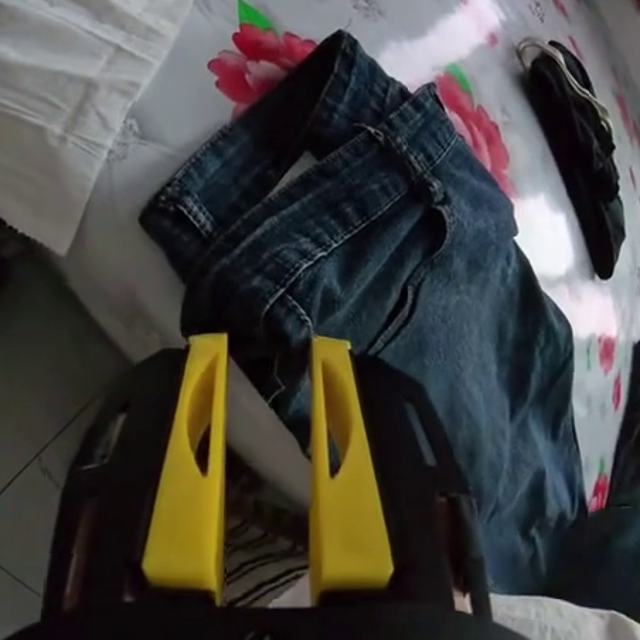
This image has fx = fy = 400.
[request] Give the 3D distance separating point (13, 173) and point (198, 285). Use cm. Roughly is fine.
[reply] 10 cm
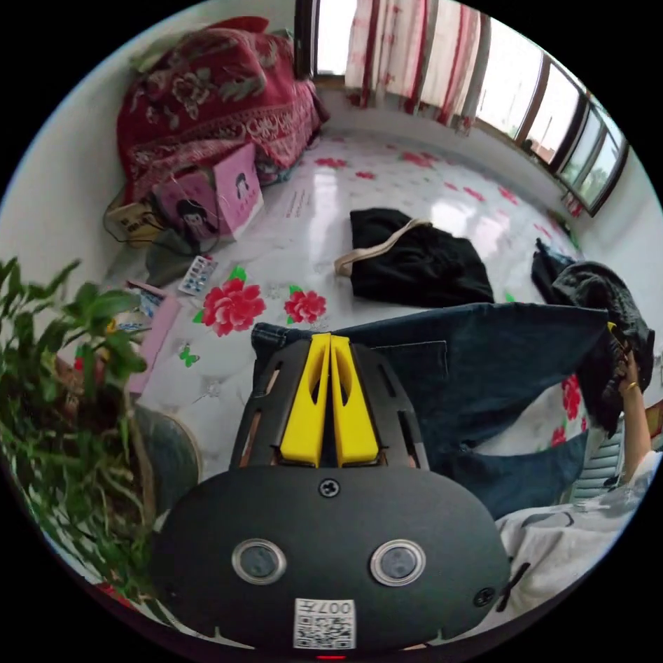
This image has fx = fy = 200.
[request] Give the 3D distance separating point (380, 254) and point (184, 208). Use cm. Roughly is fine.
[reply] 43 cm
